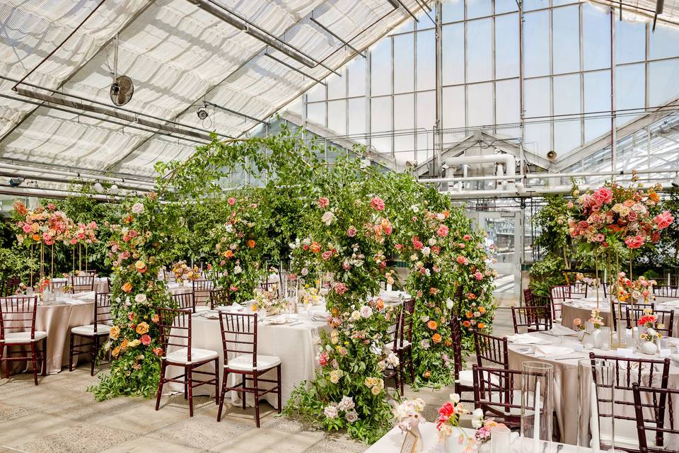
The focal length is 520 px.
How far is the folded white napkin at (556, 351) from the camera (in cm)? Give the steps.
Endpoints: (533, 351), (574, 351)
Actual size ≈ 29.8 cm
Size in pixels = 574 − 533 = 41 px
Distance = focal length × actual size ÷ size in pixels = 520 × 29.8 ÷ 41 = 378.0 cm
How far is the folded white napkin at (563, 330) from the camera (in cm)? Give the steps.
Endpoints: (547, 332), (576, 333)
Actual size ≈ 25.3 cm
Size in pixels = √((576 − 547)² + (333 − 332)²) = 29 px
Distance = focal length × actual size ÷ size in pixels = 520 × 25.3 ÷ 29 = 453.7 cm
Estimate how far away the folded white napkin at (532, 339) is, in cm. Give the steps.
Endpoints: (507, 341), (551, 340)
Actual size ≈ 35.3 cm
Size in pixels = √((551 − 507)² + (341 − 340)²) = 44 px
Distance = focal length × actual size ÷ size in pixels = 520 × 35.3 ÷ 44 = 417.2 cm
